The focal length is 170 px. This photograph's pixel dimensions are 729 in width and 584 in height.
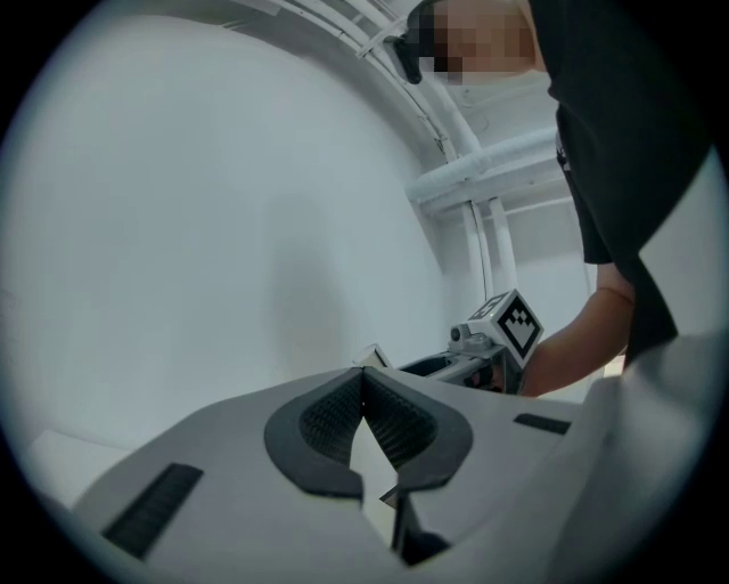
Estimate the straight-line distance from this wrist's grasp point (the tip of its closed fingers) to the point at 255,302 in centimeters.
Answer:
43.1

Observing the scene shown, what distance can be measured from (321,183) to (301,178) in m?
0.089

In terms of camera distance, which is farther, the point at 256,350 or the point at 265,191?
the point at 265,191

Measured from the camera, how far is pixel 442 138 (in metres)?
1.161

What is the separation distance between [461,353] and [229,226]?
579mm

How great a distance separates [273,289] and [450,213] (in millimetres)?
1424

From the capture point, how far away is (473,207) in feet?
3.409

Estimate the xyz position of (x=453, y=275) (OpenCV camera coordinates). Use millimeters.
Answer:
(742, -129, 1341)

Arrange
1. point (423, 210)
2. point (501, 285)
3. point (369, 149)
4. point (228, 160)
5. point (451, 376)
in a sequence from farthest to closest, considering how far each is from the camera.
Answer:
point (423, 210) → point (501, 285) → point (369, 149) → point (228, 160) → point (451, 376)

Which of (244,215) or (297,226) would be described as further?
(297,226)

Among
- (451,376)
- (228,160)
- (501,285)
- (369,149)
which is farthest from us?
(501,285)

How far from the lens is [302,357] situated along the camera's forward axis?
1.612 ft

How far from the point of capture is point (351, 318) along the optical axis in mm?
645

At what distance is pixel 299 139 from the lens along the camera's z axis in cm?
53.8

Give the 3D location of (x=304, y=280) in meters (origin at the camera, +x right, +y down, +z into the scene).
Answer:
(-0.191, -0.034, 0.527)

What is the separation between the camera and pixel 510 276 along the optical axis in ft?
2.773

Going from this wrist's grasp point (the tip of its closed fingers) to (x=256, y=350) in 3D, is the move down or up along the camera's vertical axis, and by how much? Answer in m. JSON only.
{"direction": "down", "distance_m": 0.107}

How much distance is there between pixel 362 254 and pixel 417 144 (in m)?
1.673

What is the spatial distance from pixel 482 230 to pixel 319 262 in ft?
3.578

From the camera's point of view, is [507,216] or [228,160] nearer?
[228,160]

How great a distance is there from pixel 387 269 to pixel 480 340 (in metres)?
0.684

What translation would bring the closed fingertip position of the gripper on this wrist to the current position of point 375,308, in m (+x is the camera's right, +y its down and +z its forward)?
(0.037, 0.024, 0.635)

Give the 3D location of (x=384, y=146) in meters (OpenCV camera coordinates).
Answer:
(0.133, -0.995, 0.977)

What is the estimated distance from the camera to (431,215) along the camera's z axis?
4.312 ft

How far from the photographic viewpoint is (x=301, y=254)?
526 mm

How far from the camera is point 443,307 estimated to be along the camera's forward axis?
51.38 inches

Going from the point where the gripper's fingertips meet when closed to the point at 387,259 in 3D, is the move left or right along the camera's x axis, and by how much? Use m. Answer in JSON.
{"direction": "right", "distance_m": 0.105}
